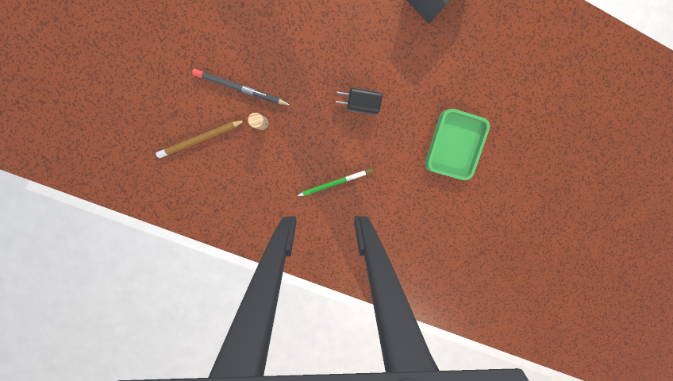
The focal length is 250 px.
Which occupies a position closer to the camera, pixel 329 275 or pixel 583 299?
pixel 329 275

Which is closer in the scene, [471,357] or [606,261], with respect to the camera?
[606,261]

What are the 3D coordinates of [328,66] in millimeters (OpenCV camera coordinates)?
(-12, -181, 368)

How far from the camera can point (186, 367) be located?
1221mm

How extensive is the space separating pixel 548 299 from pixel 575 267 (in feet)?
0.240

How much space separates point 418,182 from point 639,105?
1.223 feet

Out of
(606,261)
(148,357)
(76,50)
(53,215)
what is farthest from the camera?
(148,357)

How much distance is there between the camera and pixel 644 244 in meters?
0.442

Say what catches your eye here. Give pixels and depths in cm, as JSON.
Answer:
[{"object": "cylinder", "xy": [258, 121], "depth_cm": 33.9}, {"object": "charger", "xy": [363, 101], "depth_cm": 35.5}, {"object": "pencil", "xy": [238, 86], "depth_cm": 35.8}, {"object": "pen", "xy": [336, 182], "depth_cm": 38.8}, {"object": "tray", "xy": [457, 144], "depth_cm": 39.3}]

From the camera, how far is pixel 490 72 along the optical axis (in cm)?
38.2

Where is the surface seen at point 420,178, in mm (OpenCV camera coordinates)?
(133, -18, 402)

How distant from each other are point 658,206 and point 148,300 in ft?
5.433

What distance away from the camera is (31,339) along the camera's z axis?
45.52 inches

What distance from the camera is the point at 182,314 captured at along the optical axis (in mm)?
1178

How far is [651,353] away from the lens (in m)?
0.480

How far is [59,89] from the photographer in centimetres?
35.3

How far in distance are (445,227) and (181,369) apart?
1.469 metres

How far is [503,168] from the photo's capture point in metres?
0.407
